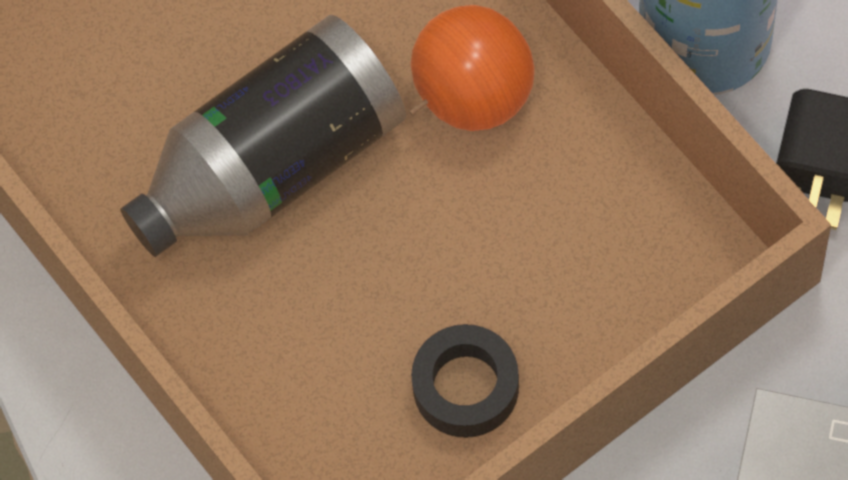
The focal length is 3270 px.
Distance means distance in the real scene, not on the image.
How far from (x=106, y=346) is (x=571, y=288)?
235 millimetres

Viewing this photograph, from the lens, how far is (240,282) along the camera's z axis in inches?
64.81

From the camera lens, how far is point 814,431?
1.529 m

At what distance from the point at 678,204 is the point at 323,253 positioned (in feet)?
0.594

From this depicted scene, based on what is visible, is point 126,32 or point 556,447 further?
point 126,32

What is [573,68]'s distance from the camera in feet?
5.522

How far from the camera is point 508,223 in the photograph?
1652 mm

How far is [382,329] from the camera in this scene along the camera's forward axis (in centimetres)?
163.3

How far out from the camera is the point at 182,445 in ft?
5.308

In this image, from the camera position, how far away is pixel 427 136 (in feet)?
5.486

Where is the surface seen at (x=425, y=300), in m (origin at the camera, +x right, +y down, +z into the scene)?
(0.001, 0.030, 1.638)

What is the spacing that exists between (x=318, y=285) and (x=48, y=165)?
0.509 feet

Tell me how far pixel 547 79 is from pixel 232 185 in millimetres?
185

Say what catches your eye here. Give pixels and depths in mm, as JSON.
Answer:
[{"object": "bottle", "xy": [267, 139], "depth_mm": 1606}]

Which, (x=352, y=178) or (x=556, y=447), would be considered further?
(x=352, y=178)

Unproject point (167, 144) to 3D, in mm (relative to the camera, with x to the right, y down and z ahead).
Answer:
(-127, -47, 1622)

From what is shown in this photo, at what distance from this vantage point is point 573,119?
5.487 feet
